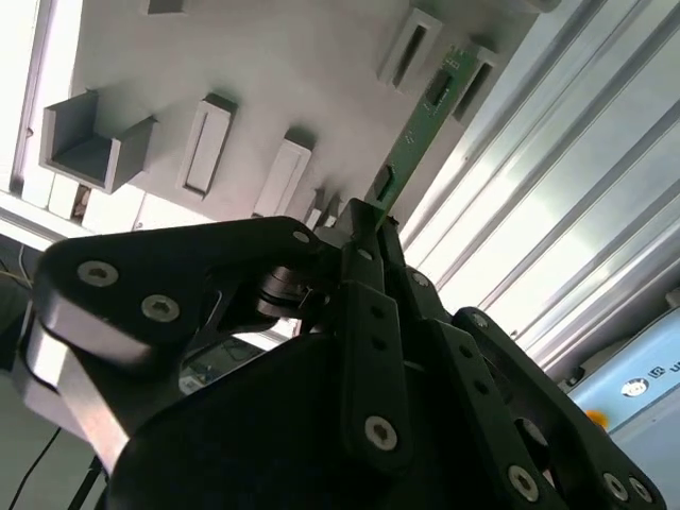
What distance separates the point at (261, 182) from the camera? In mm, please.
Close to 252 mm.
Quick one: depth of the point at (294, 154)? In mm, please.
The point at (294, 154) sits about 236 mm away.
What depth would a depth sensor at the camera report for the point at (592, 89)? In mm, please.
It's roughly 228 mm from the lens.
